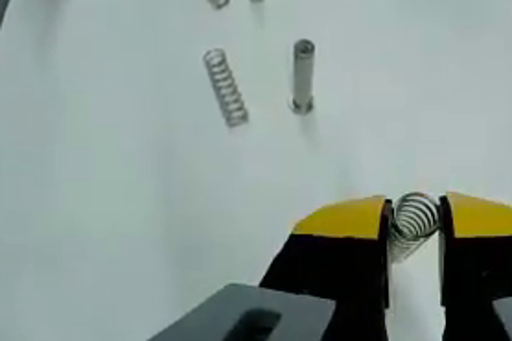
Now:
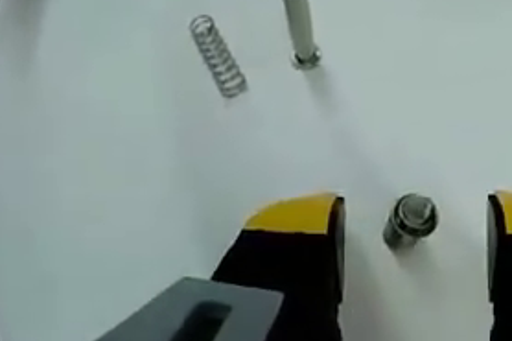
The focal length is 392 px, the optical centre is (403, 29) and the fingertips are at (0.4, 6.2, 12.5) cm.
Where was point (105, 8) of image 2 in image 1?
[125, 17]
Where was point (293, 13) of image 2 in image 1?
[299, 71]
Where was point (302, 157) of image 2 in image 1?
[288, 188]
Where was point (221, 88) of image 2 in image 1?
[226, 116]
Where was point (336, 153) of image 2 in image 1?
[320, 190]
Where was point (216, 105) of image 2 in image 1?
[218, 132]
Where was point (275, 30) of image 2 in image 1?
[277, 73]
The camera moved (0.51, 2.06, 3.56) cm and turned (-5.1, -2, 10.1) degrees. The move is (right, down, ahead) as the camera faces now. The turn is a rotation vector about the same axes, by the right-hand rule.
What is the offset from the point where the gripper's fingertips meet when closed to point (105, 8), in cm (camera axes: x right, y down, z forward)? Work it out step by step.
In image 1: (125, 17)
Lens distortion: too large to triangulate
Depth by eye ≈ 21.8 cm
Right of the camera ≈ -21.1 cm
Down from the camera ≈ -1.5 cm
Offset = (right, down, depth) - fingertips = (-21.1, -1.5, 21.8) - (0.4, 6.2, 12.5) = (-21.5, -7.7, 9.3) cm
If I closed now, would that point be between the fingertips? no
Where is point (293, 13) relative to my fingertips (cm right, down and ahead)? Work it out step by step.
In image 1: (299, 71)
Lens distortion: small
Corrected for the turn = (299, 71) rotated by (5.1, 2, -10.1) degrees = (320, 52)
Parallax in y = 52 - 13 = 39 px
Pixels from centre = 52 - 29 = 23 px
Depth = (focal length · move down - pixels from centre · move ahead) / parallax = (392 · 2.06 - 23 · 3.56) / 39 = (807.52 - 81.88) / 39 = 725.64 / 39 = 18.6 cm
Right of the camera ≈ -5.4 cm
Down from the camera ≈ -0.8 cm
Offset = (right, down, depth) - fingertips = (-5.4, -0.8, 18.6) - (0.4, 6.2, 12.5) = (-5.8, -7.0, 6.1) cm
If I closed now, would that point be between the fingertips? no
